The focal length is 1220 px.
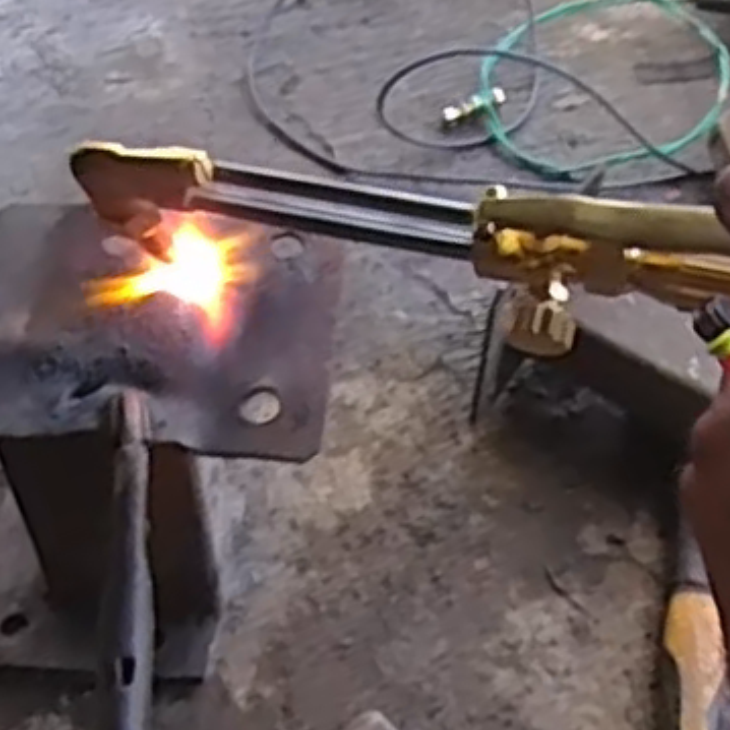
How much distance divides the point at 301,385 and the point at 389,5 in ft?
1.986

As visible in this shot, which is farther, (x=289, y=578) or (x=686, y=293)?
(x=289, y=578)

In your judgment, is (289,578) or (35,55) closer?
(289,578)

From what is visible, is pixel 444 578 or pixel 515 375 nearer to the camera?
pixel 444 578

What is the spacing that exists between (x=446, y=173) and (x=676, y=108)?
19.8 cm

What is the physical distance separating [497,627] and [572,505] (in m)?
0.097

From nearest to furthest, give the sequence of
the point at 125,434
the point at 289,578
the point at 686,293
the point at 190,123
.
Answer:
the point at 686,293 < the point at 125,434 < the point at 289,578 < the point at 190,123

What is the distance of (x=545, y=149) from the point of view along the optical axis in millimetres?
933

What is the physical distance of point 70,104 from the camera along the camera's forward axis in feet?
3.124

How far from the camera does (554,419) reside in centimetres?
79.9

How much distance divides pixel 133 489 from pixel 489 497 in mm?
330

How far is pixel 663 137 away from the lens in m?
0.938

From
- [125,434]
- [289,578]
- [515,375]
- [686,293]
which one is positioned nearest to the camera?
[686,293]

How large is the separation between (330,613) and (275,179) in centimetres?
33.2

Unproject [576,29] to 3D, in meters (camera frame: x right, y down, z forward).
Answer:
(0.178, -0.282, 1.014)

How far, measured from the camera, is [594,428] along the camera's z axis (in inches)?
31.16

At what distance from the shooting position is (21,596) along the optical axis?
0.706 meters

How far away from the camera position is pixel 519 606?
0.711 meters

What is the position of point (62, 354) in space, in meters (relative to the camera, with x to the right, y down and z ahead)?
(-0.128, -0.005, 0.525)

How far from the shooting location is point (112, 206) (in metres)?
0.473

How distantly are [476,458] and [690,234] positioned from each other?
1.311 ft

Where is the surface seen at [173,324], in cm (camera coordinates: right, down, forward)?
(-8.3, -1.8, 53.4)

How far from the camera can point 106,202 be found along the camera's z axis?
0.472m
